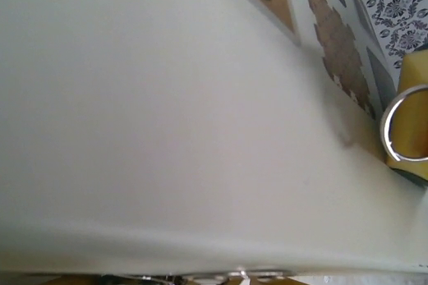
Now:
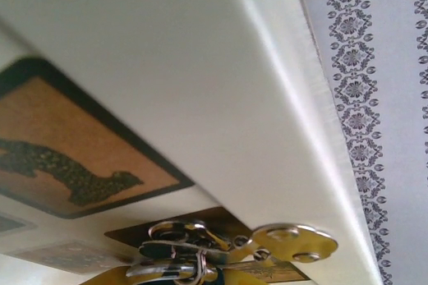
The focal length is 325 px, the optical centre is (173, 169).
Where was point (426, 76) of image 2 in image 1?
out of view
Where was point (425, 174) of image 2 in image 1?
out of view
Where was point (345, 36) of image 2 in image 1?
out of view
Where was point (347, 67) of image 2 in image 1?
out of view
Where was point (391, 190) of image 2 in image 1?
out of view
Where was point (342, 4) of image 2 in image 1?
out of view
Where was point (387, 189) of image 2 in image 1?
out of view
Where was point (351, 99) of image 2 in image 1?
[394, 20]
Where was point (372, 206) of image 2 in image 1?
out of view
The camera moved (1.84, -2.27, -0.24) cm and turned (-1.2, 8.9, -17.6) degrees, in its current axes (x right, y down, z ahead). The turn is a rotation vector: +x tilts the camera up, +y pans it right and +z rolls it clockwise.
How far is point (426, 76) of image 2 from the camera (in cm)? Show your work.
Match in image 1: out of view, so can't triangulate
Depth by eye ≈ 54.1 cm
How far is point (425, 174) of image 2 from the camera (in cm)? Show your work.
Match in image 1: out of view, so can't triangulate
Depth by eye ≈ 55.1 cm
